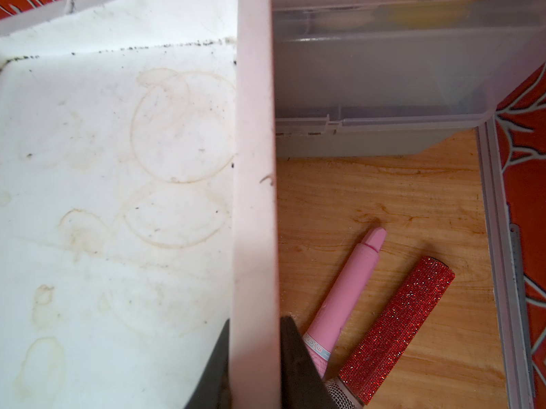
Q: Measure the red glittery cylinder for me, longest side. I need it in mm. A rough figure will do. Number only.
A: 182
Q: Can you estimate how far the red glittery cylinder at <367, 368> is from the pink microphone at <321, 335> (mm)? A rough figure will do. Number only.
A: 58
